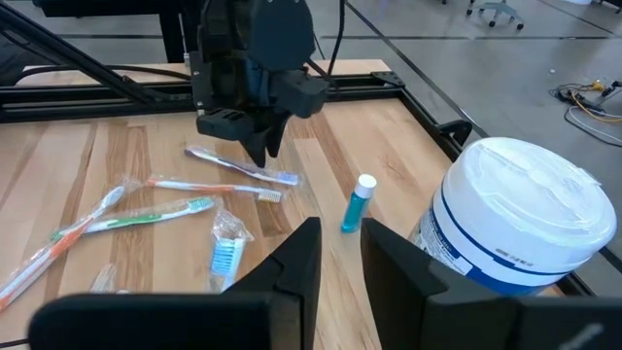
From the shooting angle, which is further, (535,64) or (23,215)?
(535,64)

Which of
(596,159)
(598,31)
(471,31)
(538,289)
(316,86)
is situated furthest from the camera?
(598,31)

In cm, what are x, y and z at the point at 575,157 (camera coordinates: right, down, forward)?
(189.0, -12.9, 223.7)

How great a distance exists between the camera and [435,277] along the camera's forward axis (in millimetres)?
64

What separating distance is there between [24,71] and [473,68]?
11.044 feet

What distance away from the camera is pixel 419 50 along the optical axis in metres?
3.183

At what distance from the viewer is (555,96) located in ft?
9.421

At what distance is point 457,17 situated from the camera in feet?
13.500

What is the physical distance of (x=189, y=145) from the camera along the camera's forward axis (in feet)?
1.664

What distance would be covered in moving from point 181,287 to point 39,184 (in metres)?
0.254

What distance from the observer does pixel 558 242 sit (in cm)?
19.4

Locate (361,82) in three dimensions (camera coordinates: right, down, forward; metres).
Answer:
(0.111, -0.209, 0.703)

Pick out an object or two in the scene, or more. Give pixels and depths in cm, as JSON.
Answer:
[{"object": "small blue bottle", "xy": [359, 202], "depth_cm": 38.9}]

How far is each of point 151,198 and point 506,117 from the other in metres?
2.771

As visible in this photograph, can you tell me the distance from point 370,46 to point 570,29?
3322mm

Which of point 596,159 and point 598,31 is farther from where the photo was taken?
point 598,31

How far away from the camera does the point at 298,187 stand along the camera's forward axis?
18.77 inches

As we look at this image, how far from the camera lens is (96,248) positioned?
1.198 ft
